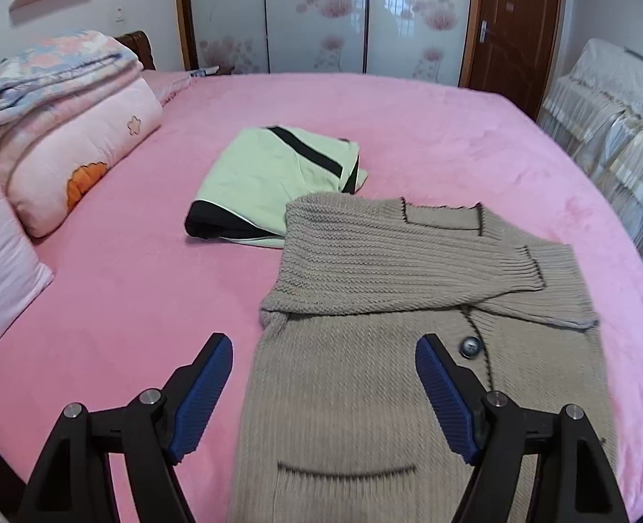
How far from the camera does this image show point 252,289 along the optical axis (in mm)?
405

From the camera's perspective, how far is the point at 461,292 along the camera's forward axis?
378 mm

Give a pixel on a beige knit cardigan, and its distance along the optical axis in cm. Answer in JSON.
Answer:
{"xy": [370, 392], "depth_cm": 29.4}

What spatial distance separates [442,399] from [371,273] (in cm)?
31.9

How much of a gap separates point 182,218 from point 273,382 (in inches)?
14.33

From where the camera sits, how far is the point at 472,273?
40.6 centimetres

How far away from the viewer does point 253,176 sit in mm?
511

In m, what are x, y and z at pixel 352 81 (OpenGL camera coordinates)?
(0.144, 0.825, -1.185)

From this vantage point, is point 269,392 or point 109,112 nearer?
point 269,392

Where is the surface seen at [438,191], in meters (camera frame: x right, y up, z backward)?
(0.234, 0.140, -0.557)

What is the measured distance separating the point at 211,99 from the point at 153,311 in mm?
1037

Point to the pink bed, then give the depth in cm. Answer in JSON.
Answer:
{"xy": [131, 301], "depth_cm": 38.5}

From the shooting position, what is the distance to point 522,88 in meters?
2.057

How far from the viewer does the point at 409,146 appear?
70.5cm

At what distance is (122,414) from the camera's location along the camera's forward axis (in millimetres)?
64

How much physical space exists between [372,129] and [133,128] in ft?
2.370

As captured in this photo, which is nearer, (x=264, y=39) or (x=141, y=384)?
(x=141, y=384)

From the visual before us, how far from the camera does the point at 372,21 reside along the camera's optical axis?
4.960 feet

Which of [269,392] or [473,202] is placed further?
[473,202]
